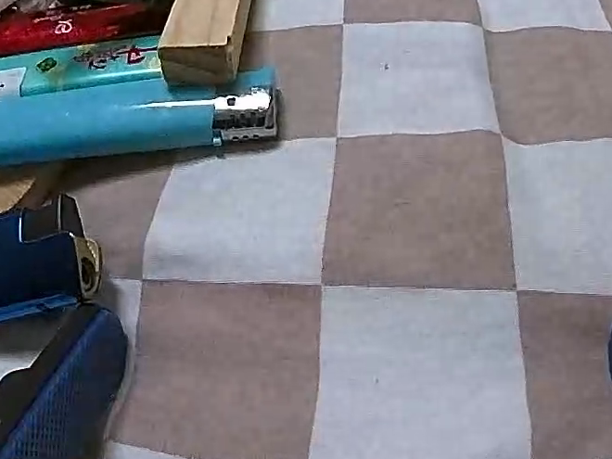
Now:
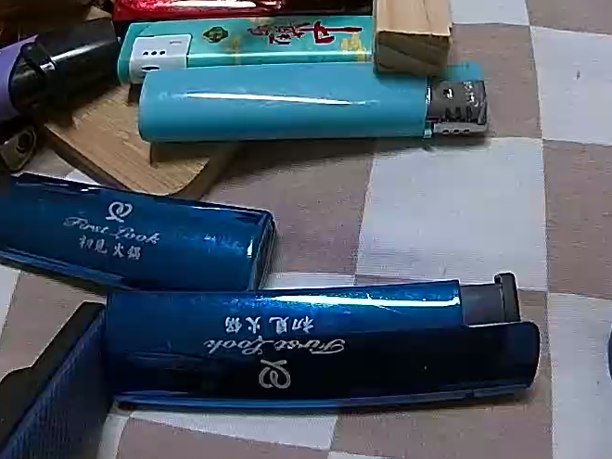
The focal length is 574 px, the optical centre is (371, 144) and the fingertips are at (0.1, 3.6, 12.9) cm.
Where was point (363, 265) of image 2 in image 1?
[148, 270]
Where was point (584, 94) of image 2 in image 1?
[390, 87]
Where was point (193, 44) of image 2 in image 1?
[27, 75]
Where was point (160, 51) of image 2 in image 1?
[0, 84]
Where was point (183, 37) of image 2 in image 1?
[20, 70]
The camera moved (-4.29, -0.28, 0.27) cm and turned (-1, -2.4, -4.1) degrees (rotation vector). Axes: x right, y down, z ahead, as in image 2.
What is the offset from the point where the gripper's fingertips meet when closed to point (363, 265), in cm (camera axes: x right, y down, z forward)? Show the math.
Same point in image 1: (148, 270)
Lens distortion: too large to triangulate
Depth by eye: about 11.3 cm
Right of the camera = (x - centre x) * depth / focal length = (363 - 371) * 11.3 / 574 = -0.2 cm
Down from the camera = (y - centre y) * depth / focal length = (265 - 144) * 11.3 / 574 = 2.4 cm
From the fingertips = (right, down, depth) - fingertips = (-0.2, 2.4, 11.3) - (0.1, 3.6, 12.9) = (-0.3, -1.2, -1.6) cm
If I closed now, would that point be between the fingertips? maybe
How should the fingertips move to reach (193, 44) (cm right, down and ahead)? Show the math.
Same point in image 1: (27, 75)
Lens distortion: too large to triangulate
Depth by eye: about 13.9 cm
Right of the camera: about -4.5 cm
Down from the camera: about -2.5 cm
From the fingertips = (right, down, depth) - fingertips = (-4.5, -2.5, 13.9) - (0.1, 3.6, 12.9) = (-4.6, -6.1, 1.0) cm
If I closed now, would that point be between the fingertips? no
